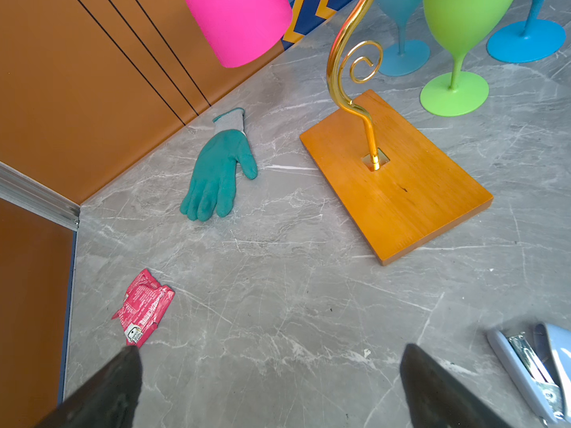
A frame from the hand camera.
If this photo were printed on thin paper and viewed through the back against a light, would the green glove located at (x=227, y=149) appear to the right or left of the blue stapler located at (x=546, y=371)?
A) left
B) right
B
If a fog effect that thickens with distance were added to this image, which of the red packet located at (x=147, y=299) or the blue stapler located at (x=546, y=371) would stay more clearly visible?
A) the blue stapler
B) the red packet
A
Which border of the image, left or right, is farther from the blue stapler located at (x=546, y=371)?
A) right
B) left
B
Counting everything to the gripper's right as seen by the camera, is the red packet located at (x=147, y=299) one of the things counted?
A) yes
B) no
B
If this photo were flipped vertically, would the green glove located at (x=227, y=149) appear on the right or left side of the gripper?
A) right
B) left
B
If something moved straight from the lens to each object at the same pace, which trip, to the blue stapler located at (x=546, y=371) or the green glove located at (x=227, y=149), would be quicker?
A) the blue stapler
B) the green glove
A
